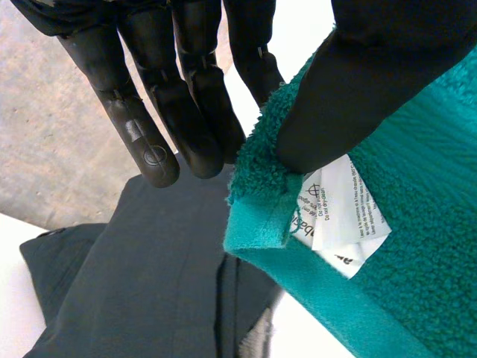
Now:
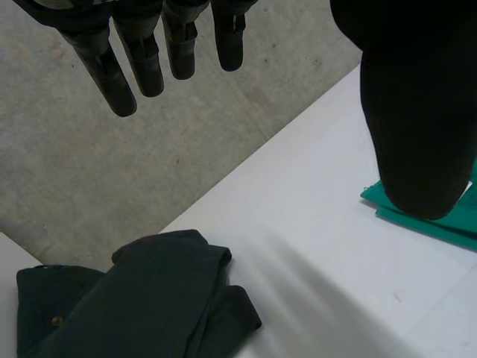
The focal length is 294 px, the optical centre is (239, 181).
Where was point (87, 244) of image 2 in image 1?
[92, 200]
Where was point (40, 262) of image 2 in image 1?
[47, 230]
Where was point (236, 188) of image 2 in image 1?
[237, 89]
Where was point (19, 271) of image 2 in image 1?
[21, 244]
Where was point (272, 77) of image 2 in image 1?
out of view
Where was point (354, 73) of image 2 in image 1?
out of view
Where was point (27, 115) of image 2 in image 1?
out of view
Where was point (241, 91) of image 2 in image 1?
out of view
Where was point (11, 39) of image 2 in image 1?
out of view
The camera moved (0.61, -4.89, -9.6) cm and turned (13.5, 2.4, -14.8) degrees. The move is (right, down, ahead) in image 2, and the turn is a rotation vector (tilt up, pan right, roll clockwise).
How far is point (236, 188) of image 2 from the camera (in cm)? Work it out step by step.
In image 1: (237, 89)
Lens distortion: small
Without the rotation = (237, 89) rotated by (-13.5, -2.4, 14.8) degrees = (239, 161)
Parallax in y = 161 - 188 = -27 px
Pixels from centre = 161 - 181 = -20 px
Depth = (focal length × move down - pixels from centre × move ahead) / parallax = (294 × (-4.89) - (-20) × (-9.6)) / (-27) = (-1437.66 - 192) / (-27) = -1629.66 / (-27) = 60.4 cm
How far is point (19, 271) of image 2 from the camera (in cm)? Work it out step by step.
In image 1: (21, 244)
Lens distortion: small
Without the rotation = (21, 244) rotated by (-13.5, -2.4, 14.8) degrees = (-32, 257)
Parallax in x = -32 - 19 = -51 px
Pixels from centre = -32 - 239 = -271 px
Depth = (focal length × move right - pixels from centre × move ahead) / parallax = (294 × 0.61 - (-271) × (-9.6)) / (-51) = (179.34 - 2601.6) / (-51) = -2422.26 / (-51) = 47.5 cm
